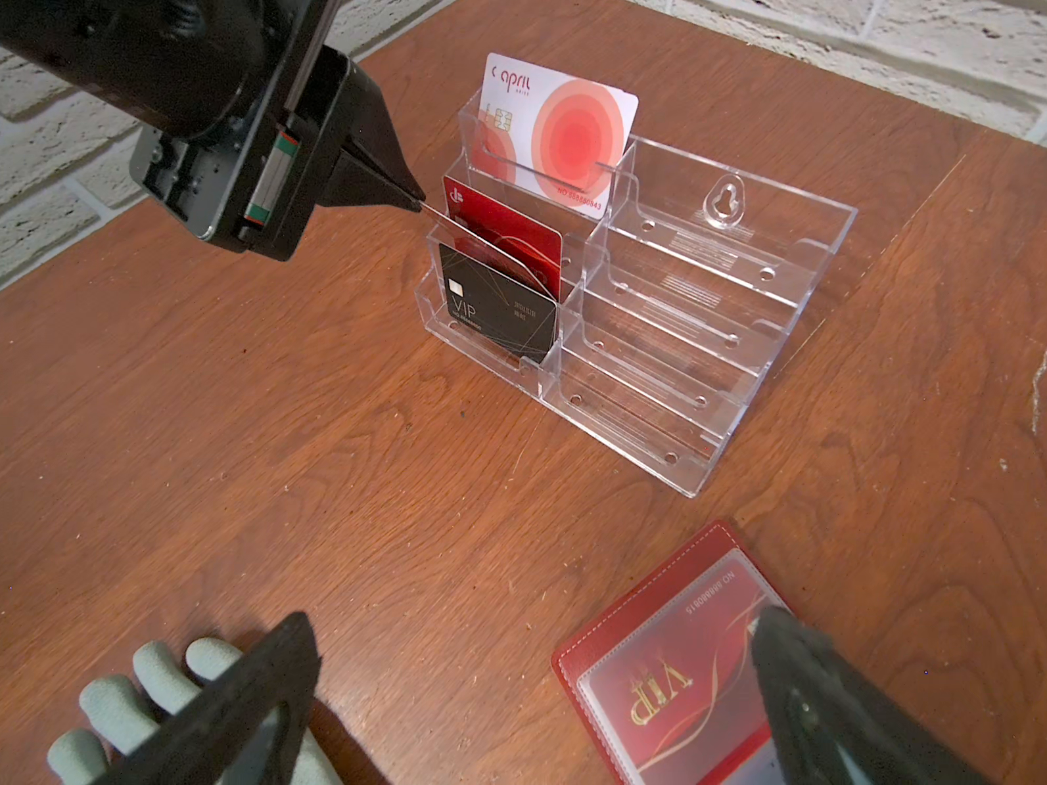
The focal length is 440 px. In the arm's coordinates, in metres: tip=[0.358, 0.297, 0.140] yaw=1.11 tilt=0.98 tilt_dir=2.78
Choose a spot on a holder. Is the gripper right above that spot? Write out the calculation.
Holder: pixel (610, 615)
Where the gripper would land: (568, 636)
Offset right in the picture ≈ 0.021 m
Offset up in the picture ≈ 0.008 m
Picture right, in the arm's axes = (cos(yaw), sin(yaw)) = (cos(1.11), sin(1.11)) = (0.445, 0.896)
Picture up, in the arm's axes = (-sin(yaw), cos(yaw)) = (-0.896, 0.445)
Move = offset right · picture right + offset up · picture up = 0.021 · (0.445, 0.896) + 0.008 · (-0.896, 0.445) = (0.002, 0.022) m
New position = tip + move = (0.358, 0.297) + (0.002, 0.022) = (0.360, 0.319) m
Length of the move = √(0.002² + 0.022²) = 0.022 m
Lined up (within 0.02 m)? 0.022 ≥ 0.02, so no
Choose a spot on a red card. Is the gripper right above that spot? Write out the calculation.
Red card: pixel (509, 228)
Where the gripper would land: (568, 636)
Offset right in the picture ≈ -0.021 m
Offset up in the picture ≈ 0.191 m
Picture right, in the arm's axes = (cos(yaw), sin(yaw)) = (cos(1.11), sin(1.11)) = (0.445, 0.896)
Picture up, in the arm's axes = (-sin(yaw), cos(yaw)) = (-0.896, 0.445)
Move = offset right · picture right + offset up · picture up = -0.021 · (0.445, 0.896) + 0.191 · (-0.896, 0.445) = (-0.180, 0.066) m
New position = tip + move = (0.358, 0.297) + (-0.180, 0.066) = (0.178, 0.363) m
Length of the move = √((-0.180)² + 0.066²) = 0.192 m
Lined up (within 0.02 m)? 0.192 ≥ 0.02, so no
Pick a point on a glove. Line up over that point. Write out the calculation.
Glove: pixel (154, 678)
Where the gripper would land: (568, 636)
Offset right in the picture ≈ -0.191 m
Offset up in the picture ≈ -0.015 m
Picture right, in the arm's axes = (cos(yaw), sin(yaw)) = (cos(1.11), sin(1.11)) = (0.445, 0.896)
Picture up, in the arm's axes = (-sin(yaw), cos(yaw)) = (-0.896, 0.445)
Move = offset right · picture right + offset up · picture up = -0.191 · (0.445, 0.896) + (-0.015) · (-0.896, 0.445) = (-0.072, -0.178) m
New position = tip + move = (0.358, 0.297) + (-0.072, -0.178) = (0.286, 0.119) m
Length of the move = √((-0.072)² + (-0.178)²) = 0.192 m
Lined up already (within 0.02 m)? 0.192 ≥ 0.02, so no
